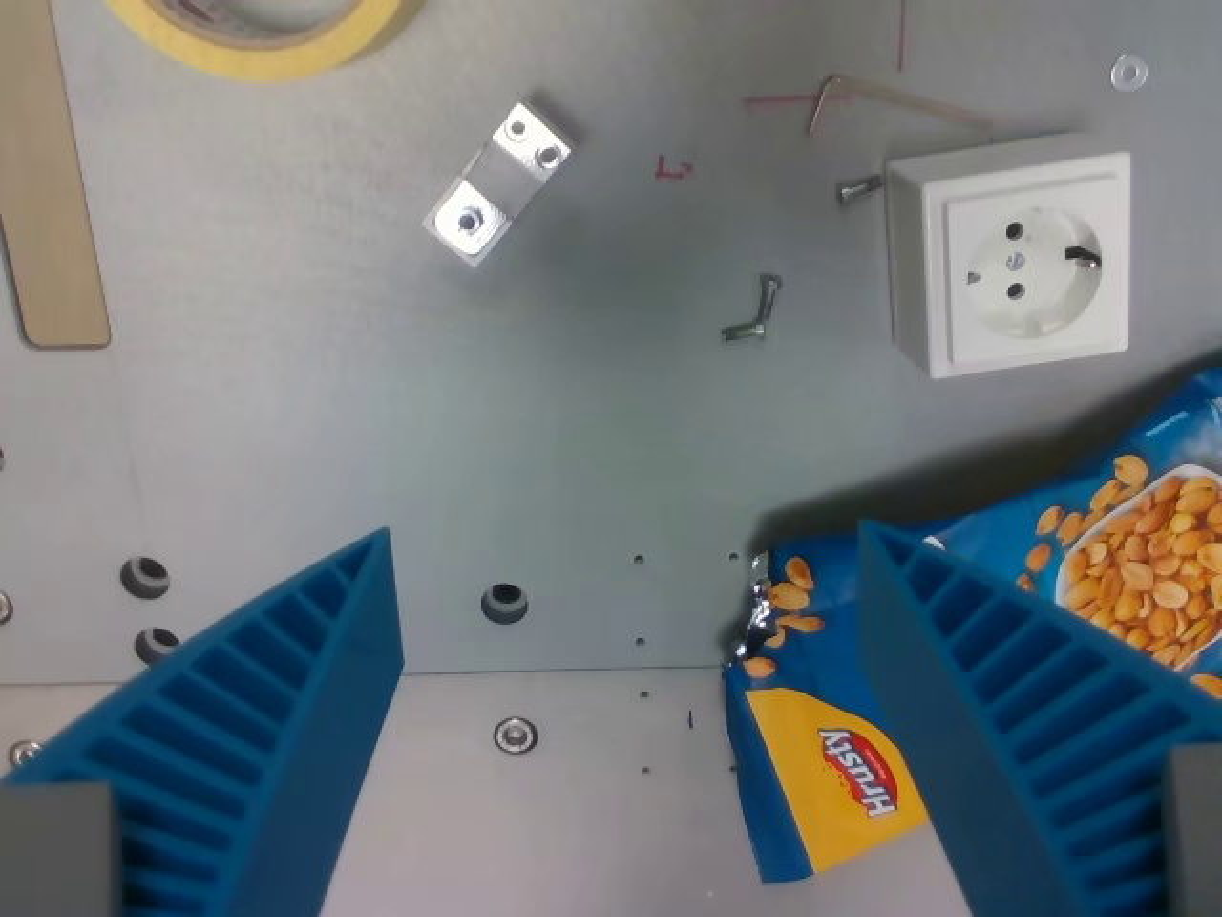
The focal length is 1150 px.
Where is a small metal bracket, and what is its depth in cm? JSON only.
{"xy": [497, 184], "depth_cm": 35.7}
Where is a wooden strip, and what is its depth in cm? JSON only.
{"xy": [48, 184], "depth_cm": 38.0}
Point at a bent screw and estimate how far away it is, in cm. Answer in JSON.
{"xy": [768, 300], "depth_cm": 39.2}
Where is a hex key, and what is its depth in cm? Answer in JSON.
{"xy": [894, 94], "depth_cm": 37.0}
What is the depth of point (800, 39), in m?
0.364
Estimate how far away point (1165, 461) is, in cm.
38.9
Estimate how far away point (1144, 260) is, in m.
0.389
